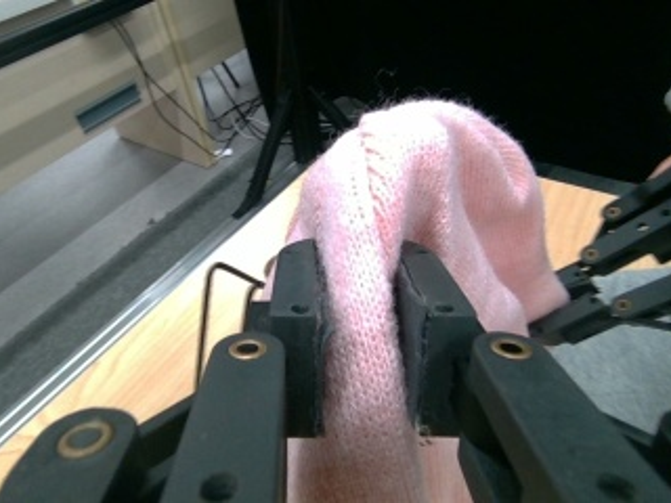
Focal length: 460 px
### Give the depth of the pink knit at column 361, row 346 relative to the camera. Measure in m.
0.084 metres

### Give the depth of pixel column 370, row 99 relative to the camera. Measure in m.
1.610 metres

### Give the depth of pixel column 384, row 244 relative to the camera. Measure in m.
0.094 metres

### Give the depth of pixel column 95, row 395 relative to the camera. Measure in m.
0.371 metres

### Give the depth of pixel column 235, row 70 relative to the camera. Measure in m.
2.238 metres

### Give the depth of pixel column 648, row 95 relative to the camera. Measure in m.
1.103 metres

